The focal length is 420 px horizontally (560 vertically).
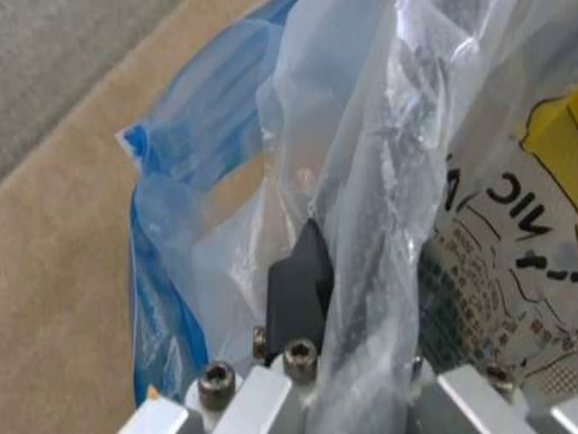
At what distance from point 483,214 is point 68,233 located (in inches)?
19.10

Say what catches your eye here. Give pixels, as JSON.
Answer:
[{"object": "printed clear bag", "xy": [560, 201]}]

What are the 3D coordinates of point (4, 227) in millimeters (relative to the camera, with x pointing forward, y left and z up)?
(513, 352, -9)

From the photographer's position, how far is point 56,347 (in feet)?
1.513

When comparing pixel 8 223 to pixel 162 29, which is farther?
pixel 162 29

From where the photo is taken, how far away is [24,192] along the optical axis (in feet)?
1.763

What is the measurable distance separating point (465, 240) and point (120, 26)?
643 mm

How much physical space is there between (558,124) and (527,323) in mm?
88

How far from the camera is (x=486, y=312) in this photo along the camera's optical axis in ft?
0.779

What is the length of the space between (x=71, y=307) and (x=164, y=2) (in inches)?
17.27

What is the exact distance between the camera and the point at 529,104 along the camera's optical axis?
0.582 ft

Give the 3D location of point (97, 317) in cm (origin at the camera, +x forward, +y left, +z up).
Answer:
(48.3, 22.4, -8.8)

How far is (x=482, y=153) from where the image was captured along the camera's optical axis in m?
0.194

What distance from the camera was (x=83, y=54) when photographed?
0.660 m

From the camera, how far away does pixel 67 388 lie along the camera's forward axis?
444 millimetres

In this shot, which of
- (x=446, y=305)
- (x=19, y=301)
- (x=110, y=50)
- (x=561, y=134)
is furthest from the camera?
(x=110, y=50)

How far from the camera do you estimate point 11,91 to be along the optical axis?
60.9 centimetres

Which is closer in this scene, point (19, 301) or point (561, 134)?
point (561, 134)
